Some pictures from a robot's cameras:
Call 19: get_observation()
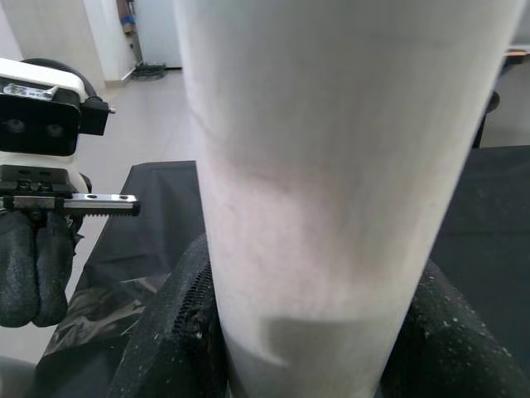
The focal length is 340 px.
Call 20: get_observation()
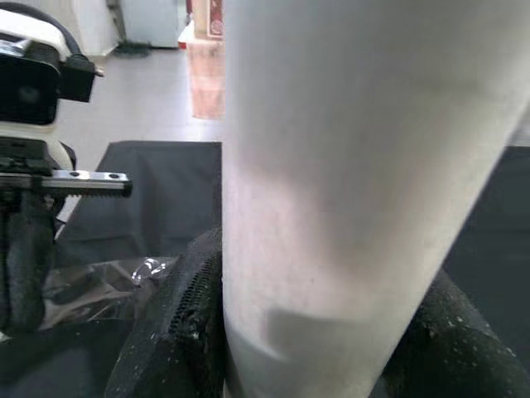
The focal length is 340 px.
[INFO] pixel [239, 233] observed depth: 55 mm
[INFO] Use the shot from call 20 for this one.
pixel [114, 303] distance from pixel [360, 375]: 221 mm
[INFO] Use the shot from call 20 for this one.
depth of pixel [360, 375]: 62 mm
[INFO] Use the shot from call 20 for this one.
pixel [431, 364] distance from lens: 59 mm
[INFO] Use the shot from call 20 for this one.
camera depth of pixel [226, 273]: 61 mm
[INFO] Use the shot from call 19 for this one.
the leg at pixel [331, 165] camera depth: 45 mm
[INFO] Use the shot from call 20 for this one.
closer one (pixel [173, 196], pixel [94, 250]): Pixel [94, 250]
